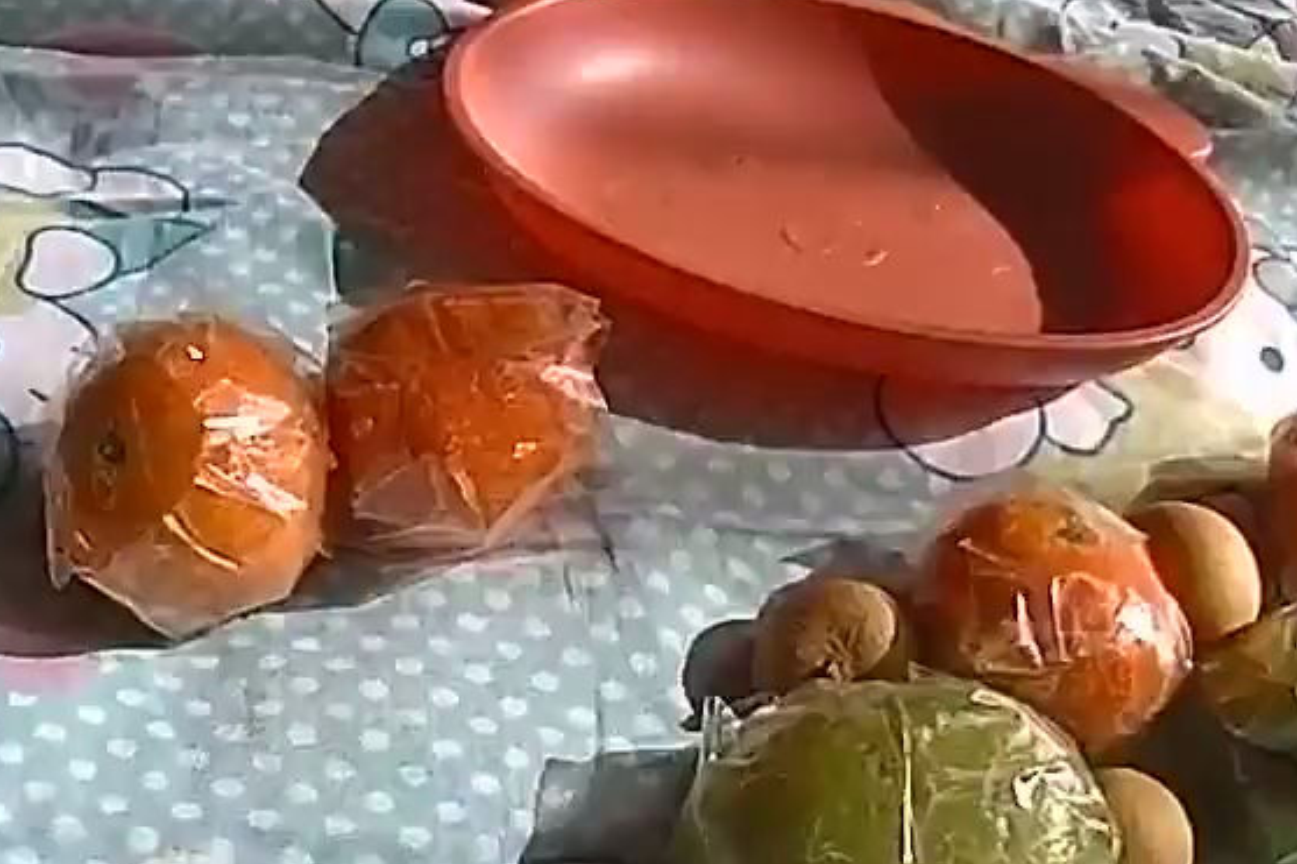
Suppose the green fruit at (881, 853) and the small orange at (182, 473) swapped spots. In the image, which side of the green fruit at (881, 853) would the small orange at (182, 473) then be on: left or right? right
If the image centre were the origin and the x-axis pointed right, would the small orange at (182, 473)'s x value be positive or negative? negative
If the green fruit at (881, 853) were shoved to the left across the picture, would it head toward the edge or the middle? the middle
